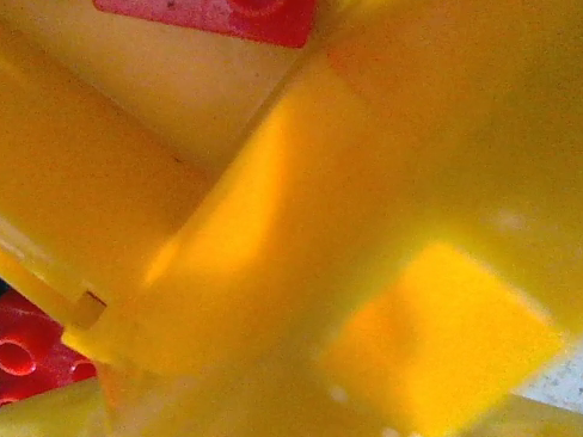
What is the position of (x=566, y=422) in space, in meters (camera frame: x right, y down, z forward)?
(0.041, 0.030, 0.071)

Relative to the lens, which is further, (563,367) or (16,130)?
(563,367)

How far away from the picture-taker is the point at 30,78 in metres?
0.074

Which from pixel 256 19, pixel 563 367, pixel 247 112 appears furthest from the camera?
pixel 563 367

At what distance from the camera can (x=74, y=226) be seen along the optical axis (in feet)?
0.207

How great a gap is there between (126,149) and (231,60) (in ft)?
0.077

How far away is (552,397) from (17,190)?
123 mm

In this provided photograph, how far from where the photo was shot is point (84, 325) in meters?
0.067

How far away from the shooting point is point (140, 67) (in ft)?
0.267

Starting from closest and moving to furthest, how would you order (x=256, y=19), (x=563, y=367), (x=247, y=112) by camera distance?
1. (x=256, y=19)
2. (x=247, y=112)
3. (x=563, y=367)

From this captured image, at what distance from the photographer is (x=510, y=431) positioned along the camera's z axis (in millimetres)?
71

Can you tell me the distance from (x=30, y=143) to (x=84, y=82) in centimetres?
2.1

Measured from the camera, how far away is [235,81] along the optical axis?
0.081 m

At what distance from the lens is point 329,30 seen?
73mm

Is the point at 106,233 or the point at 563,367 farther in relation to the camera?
the point at 563,367

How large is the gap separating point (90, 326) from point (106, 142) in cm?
3.0

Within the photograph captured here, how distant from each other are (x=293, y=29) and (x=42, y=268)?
4.7 centimetres

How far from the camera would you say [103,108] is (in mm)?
81

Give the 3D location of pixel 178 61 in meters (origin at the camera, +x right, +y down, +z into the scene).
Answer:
(-0.020, -0.027, 0.081)

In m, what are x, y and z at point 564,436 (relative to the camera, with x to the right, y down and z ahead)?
(0.039, 0.032, 0.070)

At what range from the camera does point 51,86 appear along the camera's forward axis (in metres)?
0.076

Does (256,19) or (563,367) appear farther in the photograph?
(563,367)
